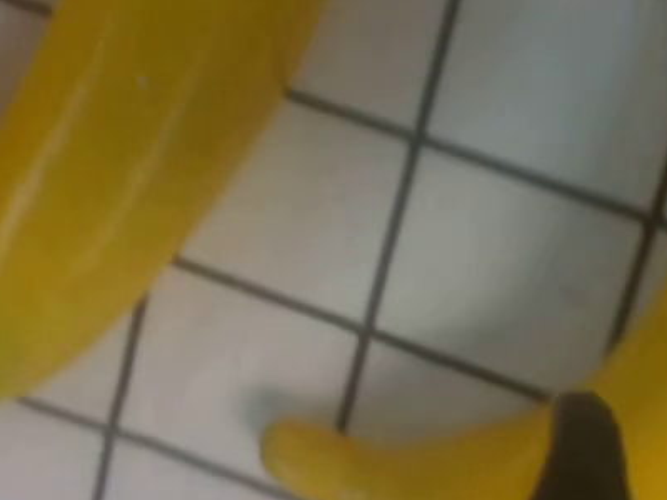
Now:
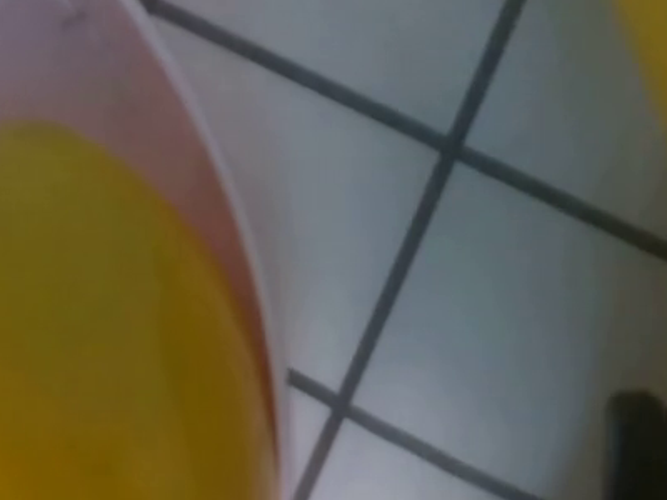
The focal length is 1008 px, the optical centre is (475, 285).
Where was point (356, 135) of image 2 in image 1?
out of view
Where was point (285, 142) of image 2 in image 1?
out of view
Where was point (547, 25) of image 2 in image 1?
out of view
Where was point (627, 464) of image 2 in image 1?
on the gripper
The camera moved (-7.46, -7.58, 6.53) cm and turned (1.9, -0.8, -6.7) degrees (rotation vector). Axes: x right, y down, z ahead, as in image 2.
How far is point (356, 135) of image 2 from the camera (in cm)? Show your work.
In image 1: out of view, so can't triangulate
Depth by eye ≈ 16.4 cm
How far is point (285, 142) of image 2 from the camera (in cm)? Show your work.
In image 1: out of view, so can't triangulate
Depth by eye ≈ 16.7 cm
